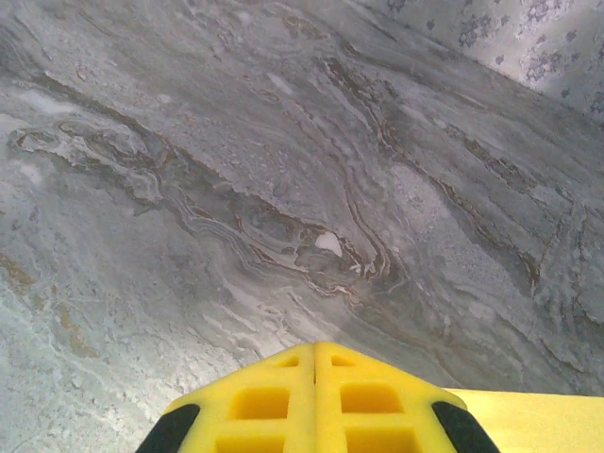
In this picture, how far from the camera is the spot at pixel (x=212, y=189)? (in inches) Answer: It's 10.7 in away.
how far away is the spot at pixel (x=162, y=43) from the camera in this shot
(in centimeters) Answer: Somewhere near 33.9 cm.
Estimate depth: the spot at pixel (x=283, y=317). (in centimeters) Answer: I'd estimate 23.5 cm.
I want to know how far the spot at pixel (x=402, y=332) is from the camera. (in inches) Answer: About 10.1 in from the camera.
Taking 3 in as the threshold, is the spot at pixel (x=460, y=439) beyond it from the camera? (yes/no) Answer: No.
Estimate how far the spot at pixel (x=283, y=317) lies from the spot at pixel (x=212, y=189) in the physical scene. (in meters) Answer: I get 0.107 m.
